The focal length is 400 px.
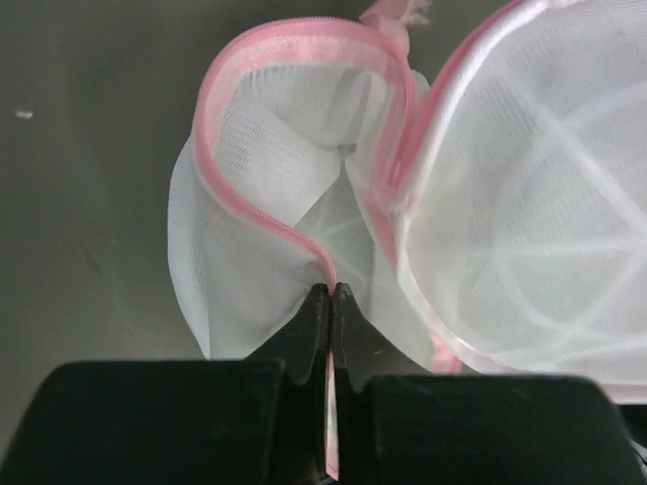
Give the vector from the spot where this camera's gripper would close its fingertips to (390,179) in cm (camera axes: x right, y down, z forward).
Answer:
(2.4, -4.4, 0.7)

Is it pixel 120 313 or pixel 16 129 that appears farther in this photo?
pixel 120 313

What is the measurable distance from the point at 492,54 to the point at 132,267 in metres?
0.17

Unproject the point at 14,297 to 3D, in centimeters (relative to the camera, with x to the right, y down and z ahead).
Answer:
(-11.8, 2.1, 14.7)

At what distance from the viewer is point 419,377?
0.03 m

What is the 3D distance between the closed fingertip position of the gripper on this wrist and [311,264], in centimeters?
2.0

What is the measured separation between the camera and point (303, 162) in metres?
0.16

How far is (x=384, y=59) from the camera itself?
0.14 m

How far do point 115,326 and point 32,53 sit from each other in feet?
0.35

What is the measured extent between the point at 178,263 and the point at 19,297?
58 mm

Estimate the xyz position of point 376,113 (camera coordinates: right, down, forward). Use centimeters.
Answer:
(1.9, -5.0, 15.3)

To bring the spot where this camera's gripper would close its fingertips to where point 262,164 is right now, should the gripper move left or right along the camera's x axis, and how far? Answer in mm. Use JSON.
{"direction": "left", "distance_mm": 27}

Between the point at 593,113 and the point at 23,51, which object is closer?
the point at 23,51

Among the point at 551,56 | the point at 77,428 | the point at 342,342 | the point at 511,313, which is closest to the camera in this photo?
the point at 77,428

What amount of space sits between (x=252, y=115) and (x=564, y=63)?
123 millimetres

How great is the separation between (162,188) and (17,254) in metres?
0.06

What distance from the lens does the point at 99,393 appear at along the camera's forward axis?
3.3cm

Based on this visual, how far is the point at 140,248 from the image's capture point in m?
0.17

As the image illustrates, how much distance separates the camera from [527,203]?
0.538ft

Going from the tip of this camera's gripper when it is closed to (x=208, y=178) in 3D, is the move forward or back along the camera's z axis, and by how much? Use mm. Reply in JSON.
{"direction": "back", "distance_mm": 20}

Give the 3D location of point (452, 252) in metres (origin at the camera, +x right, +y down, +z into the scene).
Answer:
(0.054, 0.004, 0.172)

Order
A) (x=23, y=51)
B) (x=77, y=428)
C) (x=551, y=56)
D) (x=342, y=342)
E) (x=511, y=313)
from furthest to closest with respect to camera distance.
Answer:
(x=511, y=313) → (x=551, y=56) → (x=23, y=51) → (x=342, y=342) → (x=77, y=428)

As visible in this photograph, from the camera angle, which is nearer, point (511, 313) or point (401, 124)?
point (401, 124)

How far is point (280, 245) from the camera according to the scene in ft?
0.45

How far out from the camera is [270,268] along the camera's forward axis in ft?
0.47

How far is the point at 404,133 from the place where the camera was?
0.15 metres

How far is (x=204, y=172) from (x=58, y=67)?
63mm
